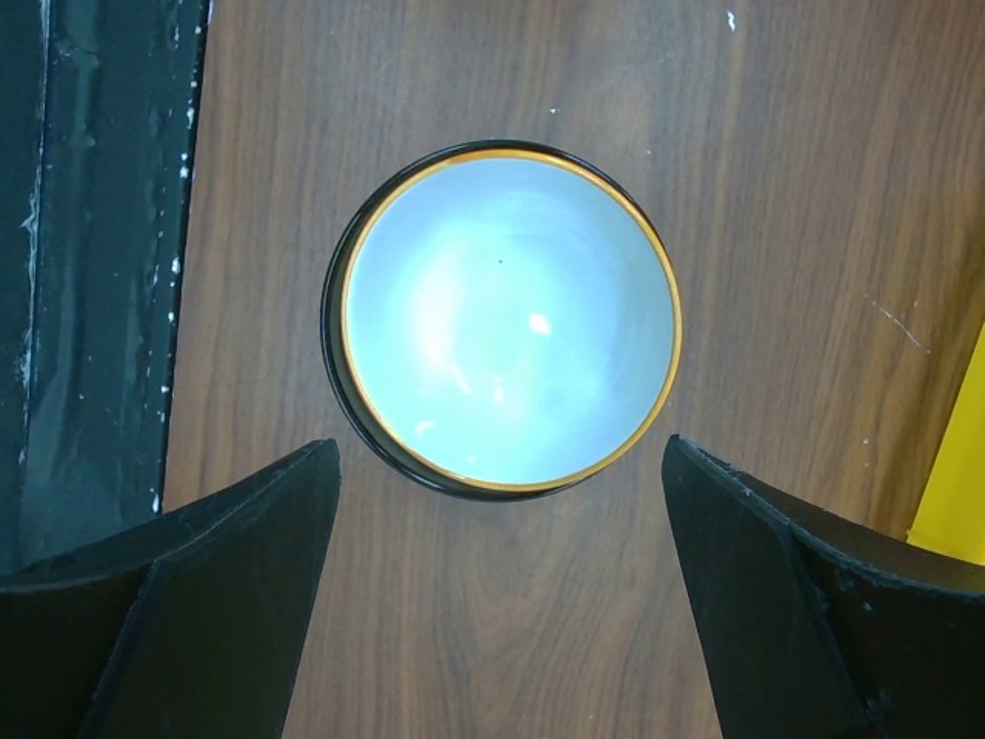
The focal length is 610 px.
How far away does the bowl at (500, 304) sit from the point where this was shot?
20.5 centimetres
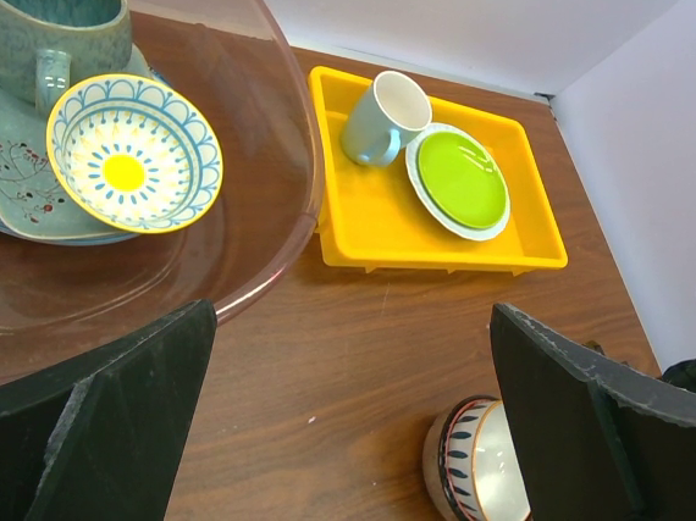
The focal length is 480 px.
How far away does the yellow-and-blue patterned bowl at (133, 151) sit from the point where this was shot?
38.2 centimetres
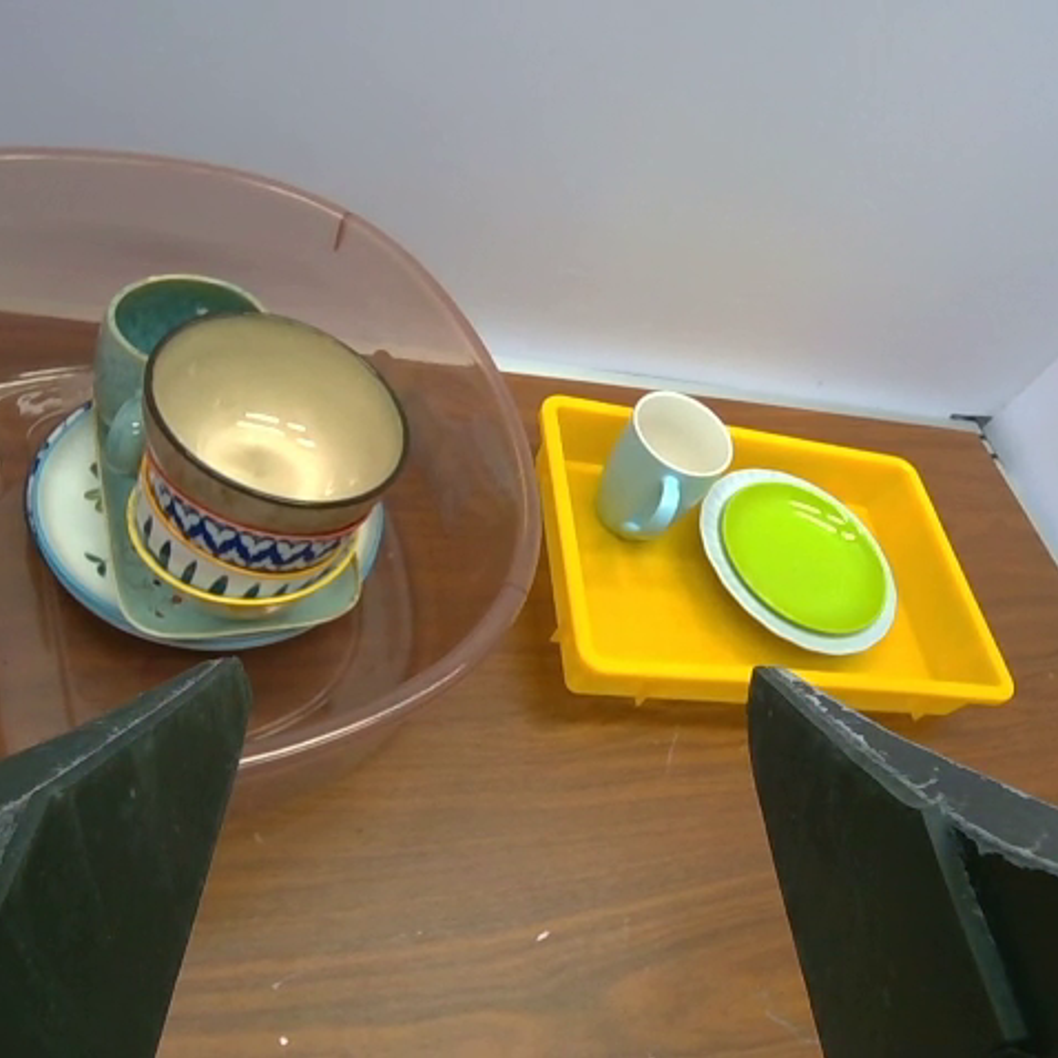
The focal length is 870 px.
How far away does the teal mug at (671, 454) sit from the point where this was shot?
65.5 centimetres
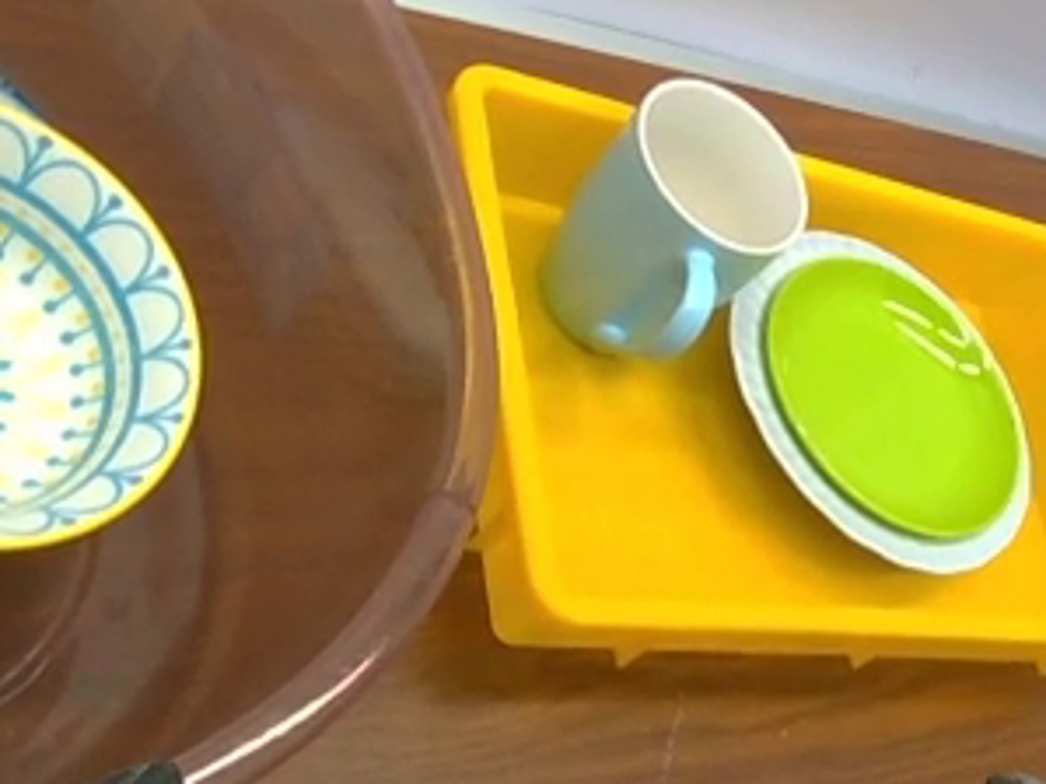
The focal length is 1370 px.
How far away does the teal mug at (694, 194) sit from the point where this was shot?
55.8 centimetres
